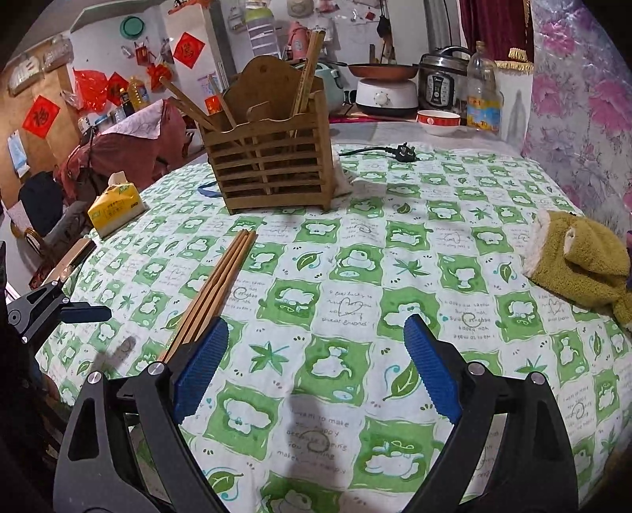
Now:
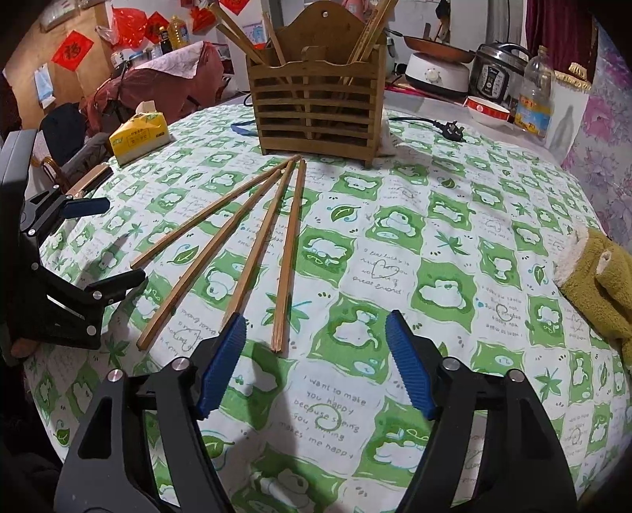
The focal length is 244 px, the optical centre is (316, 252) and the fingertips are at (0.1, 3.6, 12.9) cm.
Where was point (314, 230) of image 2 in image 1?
[283, 282]
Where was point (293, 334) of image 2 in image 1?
[277, 376]
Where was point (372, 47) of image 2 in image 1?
[307, 97]
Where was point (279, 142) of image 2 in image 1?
[242, 201]
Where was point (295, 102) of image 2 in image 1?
[250, 162]
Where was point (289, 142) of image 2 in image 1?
[251, 200]
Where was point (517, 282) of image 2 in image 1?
[482, 286]
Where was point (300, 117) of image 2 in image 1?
[257, 175]
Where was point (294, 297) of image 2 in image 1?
[273, 345]
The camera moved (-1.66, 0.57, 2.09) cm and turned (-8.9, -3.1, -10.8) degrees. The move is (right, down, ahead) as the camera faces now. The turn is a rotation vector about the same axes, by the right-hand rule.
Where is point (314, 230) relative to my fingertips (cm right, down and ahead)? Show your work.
Same point in image 1: (283, 282)
Lens distortion: small
Without the rotation = (283, 282) rotated by (8.9, 3.1, 10.8) degrees = (295, 239)
Disparity in x = 295 - 314 = -19 px
Pixels from centre = 295 - 316 = -21 px
Depth = (focal length * move right - pixels from centre * move ahead) / disparity = (244 * (-1.66) - (-21) * 2.09) / (-19) = (-405.04 - (-43.89)) / (-19) = -361.15 / (-19) = 19.0 cm
Right of the camera = (x - centre x) * depth / focal length = (314 - 316) * 19.0 / 244 = -0.2 cm
Down from the camera = (y - centre y) * depth / focal length = (230 - 252) * 19.0 / 244 = -1.7 cm
From the fingertips = (right, down, depth) - fingertips = (-0.2, -1.7, 19.0) - (0.1, 3.6, 12.9) = (-0.3, -5.3, 6.1) cm
If I closed now, would that point be between the fingertips? no
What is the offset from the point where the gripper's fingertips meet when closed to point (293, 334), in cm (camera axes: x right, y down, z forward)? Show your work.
Same point in image 1: (277, 376)
Lens distortion: too large to triangulate
Depth ≈ 13.0 cm
Right of the camera ≈ -1.3 cm
Down from the camera ≈ 4.6 cm
From the fingertips = (right, down, depth) - fingertips = (-1.3, 4.6, 13.0) - (0.1, 3.6, 12.9) = (-1.4, 1.0, 0.1) cm
If I closed now, would that point be between the fingertips? yes
